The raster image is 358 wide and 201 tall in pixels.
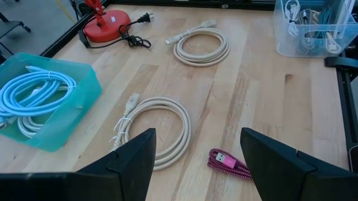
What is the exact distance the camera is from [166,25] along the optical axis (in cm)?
55.8

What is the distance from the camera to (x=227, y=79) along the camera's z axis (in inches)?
15.46

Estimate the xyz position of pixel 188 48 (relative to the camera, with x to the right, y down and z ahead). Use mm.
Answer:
(20, -143, 475)

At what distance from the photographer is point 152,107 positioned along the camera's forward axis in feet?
1.221

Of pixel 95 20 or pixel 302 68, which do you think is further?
pixel 95 20

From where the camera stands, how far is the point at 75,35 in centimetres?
59.9

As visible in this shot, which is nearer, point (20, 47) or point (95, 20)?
point (95, 20)

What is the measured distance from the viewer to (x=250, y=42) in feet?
1.490

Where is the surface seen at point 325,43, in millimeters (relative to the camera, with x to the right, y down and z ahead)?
(294, -120, 362)

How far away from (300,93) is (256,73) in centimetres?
9.4

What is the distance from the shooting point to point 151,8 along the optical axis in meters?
0.642

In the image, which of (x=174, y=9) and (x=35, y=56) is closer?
(x=35, y=56)

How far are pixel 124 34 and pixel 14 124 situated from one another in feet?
1.154

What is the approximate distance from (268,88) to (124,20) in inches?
18.33

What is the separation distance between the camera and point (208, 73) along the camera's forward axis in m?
0.410

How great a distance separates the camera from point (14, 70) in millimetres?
451

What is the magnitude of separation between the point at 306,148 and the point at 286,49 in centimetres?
22.8

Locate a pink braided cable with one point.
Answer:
(229, 163)
